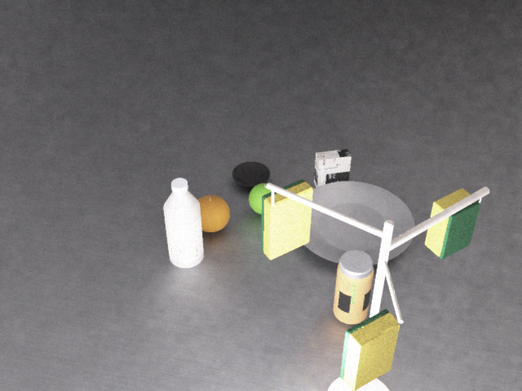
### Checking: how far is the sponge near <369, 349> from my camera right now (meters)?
0.89

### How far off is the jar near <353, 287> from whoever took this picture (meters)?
1.26

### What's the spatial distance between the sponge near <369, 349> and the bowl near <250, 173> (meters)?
0.81

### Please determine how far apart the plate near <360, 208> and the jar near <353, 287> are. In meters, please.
0.33

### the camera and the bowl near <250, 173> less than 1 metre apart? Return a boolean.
false

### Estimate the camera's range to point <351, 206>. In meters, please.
1.56

